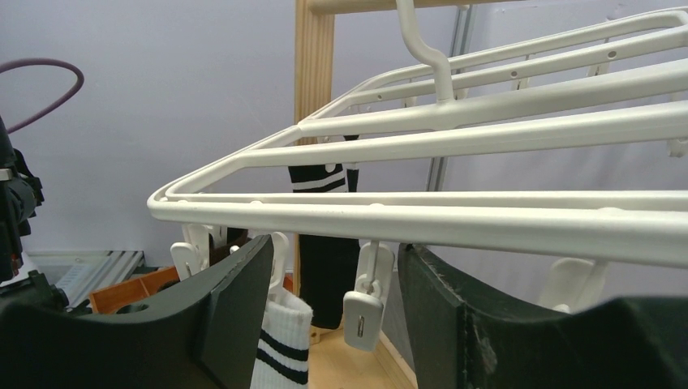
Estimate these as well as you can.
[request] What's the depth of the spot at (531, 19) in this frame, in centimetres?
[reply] 59.3 centimetres
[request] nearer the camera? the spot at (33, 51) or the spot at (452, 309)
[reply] the spot at (452, 309)
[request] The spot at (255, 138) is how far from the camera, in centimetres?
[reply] 79.1 centimetres
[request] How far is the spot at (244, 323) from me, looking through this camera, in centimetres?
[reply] 10.3 centimetres
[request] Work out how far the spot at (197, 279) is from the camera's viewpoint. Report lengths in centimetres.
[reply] 9.1 centimetres
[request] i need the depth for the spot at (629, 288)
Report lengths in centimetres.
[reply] 38.0 centimetres
